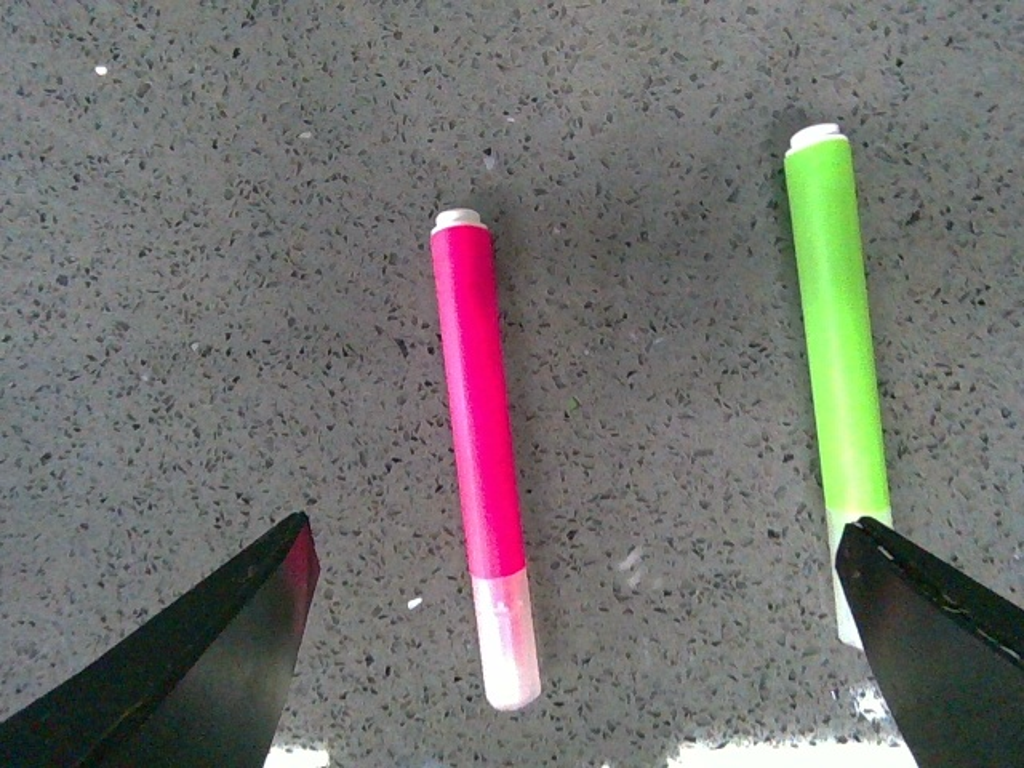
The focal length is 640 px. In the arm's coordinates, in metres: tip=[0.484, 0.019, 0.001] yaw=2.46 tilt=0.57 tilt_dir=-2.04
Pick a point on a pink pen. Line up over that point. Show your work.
Pink pen: pixel (460, 240)
Where the gripper would land: (575, 485)
Offset right in the picture ~ -0.029 m
Offset up in the picture ~ 0.063 m
Picture right, in the arm's axes = (cos(yaw), sin(yaw)) = (cos(2.46), sin(2.46)) = (-0.777, 0.630)
Picture up, in the arm's axes = (-sin(yaw), cos(yaw)) = (-0.630, -0.777)
Move = offset right * picture right + offset up * picture up = -0.029 * (-0.777, 0.630) + 0.063 * (-0.630, -0.777) = (-0.017, -0.067) m
Target = tip + move = (0.484, 0.019) + (-0.017, -0.067) = (0.467, -0.048) m
Distance to move = sqrt((-0.017)**2 + (-0.067)**2) = 0.069 m
Lined up to begin with (within 0.02 m)? 0.069 >= 0.02, so no
